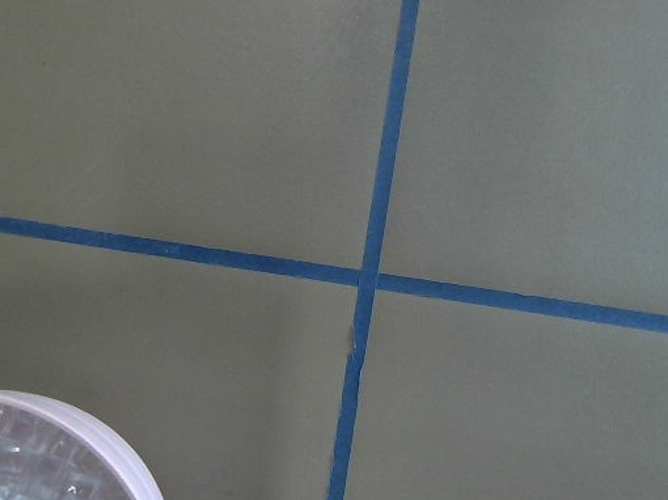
> From this vantage point, how far off is the surface at column 68, row 440 (cm)? Leave out the unit.
30.9
> Kindly provide the distance between the surface at column 483, row 275 and the surface at column 363, row 426. Give it in cm. Leave out the unit.
11.4
> From the camera's point of view, is the surface at column 45, row 323 more than 20 centimetres away? (Y/N)
Y
> Depth estimate for the surface at column 139, row 187, please. Give it in cm. Leave out the unit.
36.7
> Under 66 centimetres from the camera, the surface at column 483, row 275? (Y/N)
Y
> How long would a straight line from the surface at column 139, row 187 to the surface at column 115, row 62 be (cm)? Leave out the unit.
8.0
> What's the z-distance of the surface at column 115, row 62 from the camera (cm)? Leave out the unit.
37.0
